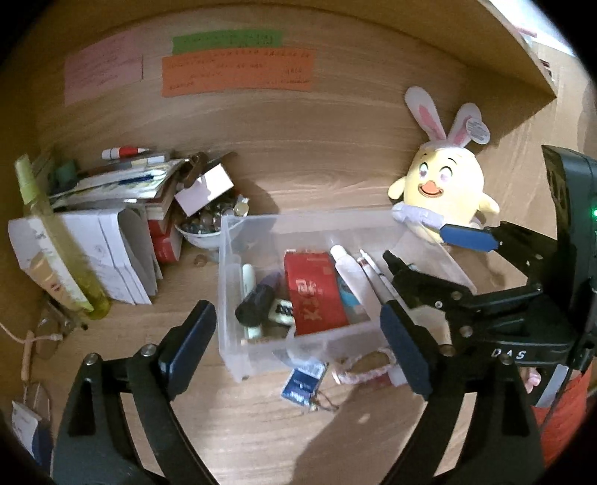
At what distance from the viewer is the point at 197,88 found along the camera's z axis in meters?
0.23

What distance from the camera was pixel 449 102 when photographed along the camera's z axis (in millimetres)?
318

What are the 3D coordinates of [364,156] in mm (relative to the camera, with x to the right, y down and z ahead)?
(116, -149, 372)

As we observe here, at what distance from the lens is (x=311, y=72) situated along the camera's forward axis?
0.26 metres

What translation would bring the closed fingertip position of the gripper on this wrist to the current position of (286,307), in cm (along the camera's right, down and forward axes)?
(-1.2, 3.3, 9.8)

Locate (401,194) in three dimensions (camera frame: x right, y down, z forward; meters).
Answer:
(0.200, -0.092, 0.410)

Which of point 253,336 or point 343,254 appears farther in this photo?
point 343,254

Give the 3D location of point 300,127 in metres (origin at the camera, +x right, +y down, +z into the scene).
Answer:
(0.002, -0.171, 0.313)

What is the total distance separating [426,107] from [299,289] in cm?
35.8

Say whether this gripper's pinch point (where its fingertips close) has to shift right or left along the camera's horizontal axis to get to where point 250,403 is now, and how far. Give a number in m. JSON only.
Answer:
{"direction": "left", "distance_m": 0.044}

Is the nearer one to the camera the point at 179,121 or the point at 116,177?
the point at 116,177

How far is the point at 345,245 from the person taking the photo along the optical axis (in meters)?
0.32

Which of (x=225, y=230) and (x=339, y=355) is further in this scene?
(x=225, y=230)

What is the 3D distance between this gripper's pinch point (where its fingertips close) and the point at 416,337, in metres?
0.07

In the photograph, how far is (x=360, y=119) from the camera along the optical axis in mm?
325

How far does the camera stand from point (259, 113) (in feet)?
0.93

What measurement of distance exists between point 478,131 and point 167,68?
0.50m

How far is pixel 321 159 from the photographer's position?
35.7 cm

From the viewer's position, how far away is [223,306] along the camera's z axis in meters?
0.16

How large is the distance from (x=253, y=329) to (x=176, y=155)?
26.1 cm

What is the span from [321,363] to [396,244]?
8.76 inches

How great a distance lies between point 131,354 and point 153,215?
0.531ft

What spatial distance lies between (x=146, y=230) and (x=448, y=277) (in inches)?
14.29

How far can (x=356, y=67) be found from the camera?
264mm

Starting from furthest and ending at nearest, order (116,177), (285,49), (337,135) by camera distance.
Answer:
(337,135) > (285,49) > (116,177)

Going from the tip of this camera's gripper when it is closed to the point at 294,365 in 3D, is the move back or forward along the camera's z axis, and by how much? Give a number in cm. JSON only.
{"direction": "forward", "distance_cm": 5.8}

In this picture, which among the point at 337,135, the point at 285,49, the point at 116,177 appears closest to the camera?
the point at 116,177
